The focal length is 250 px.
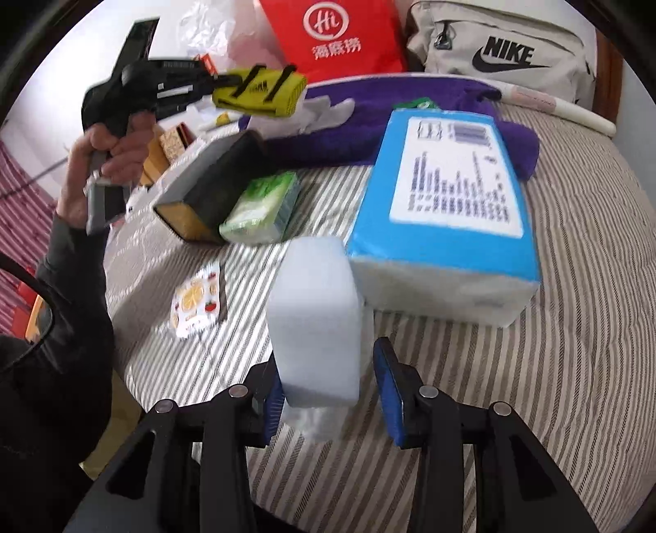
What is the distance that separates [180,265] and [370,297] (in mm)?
211

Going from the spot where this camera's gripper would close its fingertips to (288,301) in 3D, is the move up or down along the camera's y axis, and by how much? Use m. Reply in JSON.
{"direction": "up", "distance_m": 0.029}

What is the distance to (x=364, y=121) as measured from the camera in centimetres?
27.8

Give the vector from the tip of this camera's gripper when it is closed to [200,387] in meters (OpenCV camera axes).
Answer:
(-0.101, 0.045, 0.029)

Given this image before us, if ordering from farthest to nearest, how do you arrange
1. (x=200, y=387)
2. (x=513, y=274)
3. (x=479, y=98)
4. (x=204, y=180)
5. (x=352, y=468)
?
(x=479, y=98) > (x=204, y=180) > (x=200, y=387) > (x=352, y=468) > (x=513, y=274)

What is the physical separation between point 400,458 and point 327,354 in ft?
0.264

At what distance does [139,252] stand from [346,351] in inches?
14.19

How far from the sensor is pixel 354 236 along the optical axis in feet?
0.365

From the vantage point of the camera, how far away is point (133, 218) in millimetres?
379

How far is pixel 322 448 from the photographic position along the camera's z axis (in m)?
0.119

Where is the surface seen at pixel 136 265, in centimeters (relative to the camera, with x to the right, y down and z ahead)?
(-27.6, -1.8, 27.5)

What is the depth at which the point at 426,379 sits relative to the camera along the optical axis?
0.125 metres

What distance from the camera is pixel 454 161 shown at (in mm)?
119

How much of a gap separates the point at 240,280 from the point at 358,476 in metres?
0.168

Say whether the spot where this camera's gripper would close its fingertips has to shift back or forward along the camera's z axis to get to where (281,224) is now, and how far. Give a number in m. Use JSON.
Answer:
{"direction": "forward", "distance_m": 0.072}

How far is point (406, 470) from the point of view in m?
0.101

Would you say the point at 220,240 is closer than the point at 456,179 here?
No

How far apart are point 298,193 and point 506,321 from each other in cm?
20.0

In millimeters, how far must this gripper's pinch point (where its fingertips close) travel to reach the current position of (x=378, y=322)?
34

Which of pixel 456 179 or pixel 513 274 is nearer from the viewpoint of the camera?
pixel 513 274

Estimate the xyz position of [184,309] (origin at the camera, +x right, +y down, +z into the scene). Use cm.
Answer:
(-13.4, 2.8, 19.9)

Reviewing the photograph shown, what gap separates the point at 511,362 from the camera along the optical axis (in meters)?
0.112

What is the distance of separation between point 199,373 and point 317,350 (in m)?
0.131

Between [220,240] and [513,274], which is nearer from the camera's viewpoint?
[513,274]

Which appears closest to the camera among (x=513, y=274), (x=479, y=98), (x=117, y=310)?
(x=513, y=274)

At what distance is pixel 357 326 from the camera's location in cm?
8.5

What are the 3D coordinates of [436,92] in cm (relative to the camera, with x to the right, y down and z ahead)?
(14.7, -26.3, 26.4)
